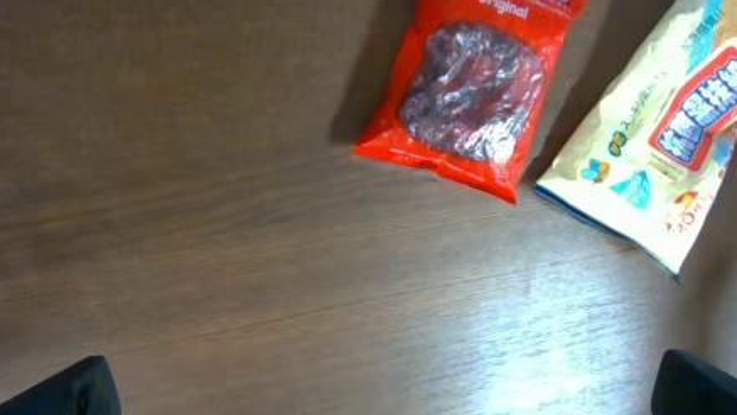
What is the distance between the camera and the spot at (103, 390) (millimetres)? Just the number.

95

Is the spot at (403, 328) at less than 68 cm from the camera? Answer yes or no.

yes

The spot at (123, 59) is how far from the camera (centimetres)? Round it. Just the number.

30

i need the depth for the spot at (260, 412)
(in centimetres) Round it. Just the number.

36

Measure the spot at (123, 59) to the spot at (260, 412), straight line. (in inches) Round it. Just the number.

9

